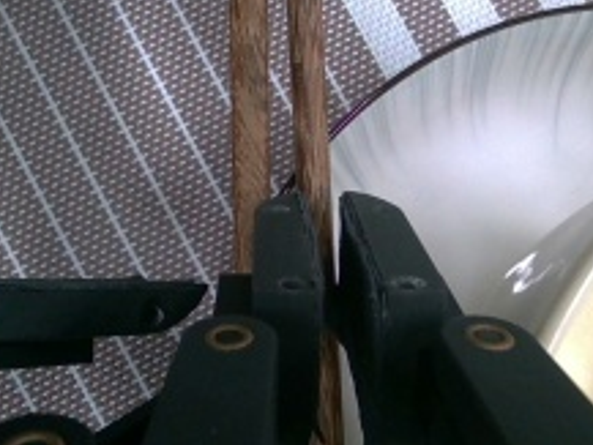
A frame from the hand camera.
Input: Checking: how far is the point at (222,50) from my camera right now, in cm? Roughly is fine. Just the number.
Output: 15
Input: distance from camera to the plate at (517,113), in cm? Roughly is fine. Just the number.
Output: 14
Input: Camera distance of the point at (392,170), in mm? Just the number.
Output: 133
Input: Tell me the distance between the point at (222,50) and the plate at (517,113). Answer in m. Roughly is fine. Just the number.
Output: 0.07
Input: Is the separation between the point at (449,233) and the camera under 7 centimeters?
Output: no
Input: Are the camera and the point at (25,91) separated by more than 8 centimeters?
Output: yes
